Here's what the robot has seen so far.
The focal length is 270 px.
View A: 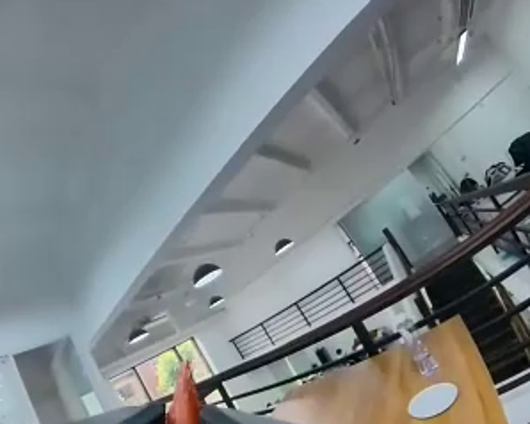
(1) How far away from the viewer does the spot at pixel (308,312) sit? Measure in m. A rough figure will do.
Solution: 7.0 meters.
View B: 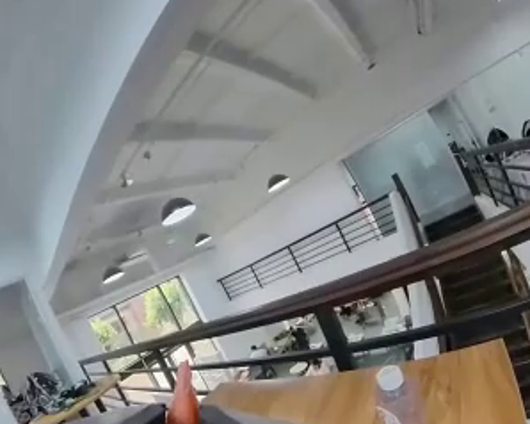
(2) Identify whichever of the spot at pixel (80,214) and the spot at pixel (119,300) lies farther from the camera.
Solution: The spot at pixel (119,300) is further.
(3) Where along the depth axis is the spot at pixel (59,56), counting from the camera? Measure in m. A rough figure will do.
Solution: Depth: 1.3 meters.
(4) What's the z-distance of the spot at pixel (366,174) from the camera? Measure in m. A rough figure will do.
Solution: Roughly 6.6 meters.
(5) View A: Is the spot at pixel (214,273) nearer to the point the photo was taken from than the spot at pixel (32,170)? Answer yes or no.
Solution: No
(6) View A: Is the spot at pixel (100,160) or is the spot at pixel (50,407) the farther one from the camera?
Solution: The spot at pixel (50,407) lies farther out.
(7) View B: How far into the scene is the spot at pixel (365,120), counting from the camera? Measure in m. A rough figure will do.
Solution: The camera is 5.8 meters from the spot at pixel (365,120).
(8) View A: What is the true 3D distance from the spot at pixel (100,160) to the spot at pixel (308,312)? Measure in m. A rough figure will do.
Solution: That's roughly 6.3 meters.
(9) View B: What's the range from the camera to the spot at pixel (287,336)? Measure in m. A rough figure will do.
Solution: Somewhere near 7.5 meters.
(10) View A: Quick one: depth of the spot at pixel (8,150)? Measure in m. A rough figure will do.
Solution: I'd estimate 1.8 meters.
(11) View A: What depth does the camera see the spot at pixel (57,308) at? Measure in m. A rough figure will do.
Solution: Roughly 2.7 meters from the viewpoint.
